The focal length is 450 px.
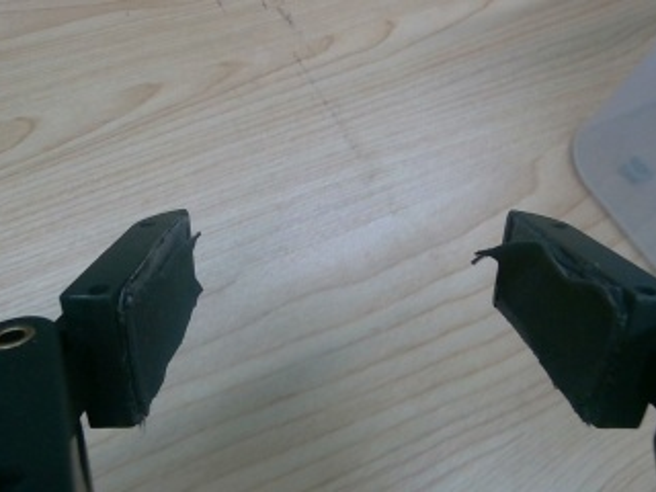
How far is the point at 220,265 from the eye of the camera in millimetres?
154

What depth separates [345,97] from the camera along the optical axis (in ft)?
0.639

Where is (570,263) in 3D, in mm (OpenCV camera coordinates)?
(45, 3, 83)

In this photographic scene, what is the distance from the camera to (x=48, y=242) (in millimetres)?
150

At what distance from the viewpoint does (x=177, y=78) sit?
18.9 cm

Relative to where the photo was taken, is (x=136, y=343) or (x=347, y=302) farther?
(x=347, y=302)

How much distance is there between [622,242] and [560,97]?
0.076 metres

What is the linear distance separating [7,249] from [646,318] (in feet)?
0.583

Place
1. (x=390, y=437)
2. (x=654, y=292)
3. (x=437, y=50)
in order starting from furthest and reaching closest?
(x=437, y=50), (x=390, y=437), (x=654, y=292)

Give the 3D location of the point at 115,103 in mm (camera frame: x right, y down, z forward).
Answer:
(-87, -59, 180)

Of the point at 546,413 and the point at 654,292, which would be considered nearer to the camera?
the point at 654,292

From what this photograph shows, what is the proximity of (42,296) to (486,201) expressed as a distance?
0.165m

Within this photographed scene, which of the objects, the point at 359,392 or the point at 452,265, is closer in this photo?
the point at 359,392

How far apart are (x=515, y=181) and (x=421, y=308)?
0.235 feet

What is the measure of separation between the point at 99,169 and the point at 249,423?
10.9 centimetres

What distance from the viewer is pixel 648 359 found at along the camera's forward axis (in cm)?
7.3

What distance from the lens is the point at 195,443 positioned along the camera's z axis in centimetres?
12.9

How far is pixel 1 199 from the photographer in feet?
0.509

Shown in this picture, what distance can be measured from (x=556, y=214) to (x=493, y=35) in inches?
4.02

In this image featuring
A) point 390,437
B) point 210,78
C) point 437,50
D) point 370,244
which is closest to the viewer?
point 390,437

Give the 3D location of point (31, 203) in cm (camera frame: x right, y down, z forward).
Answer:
(-10.7, -1.5, 15.6)

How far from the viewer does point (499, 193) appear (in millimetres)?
181

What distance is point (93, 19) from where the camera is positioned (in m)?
0.198
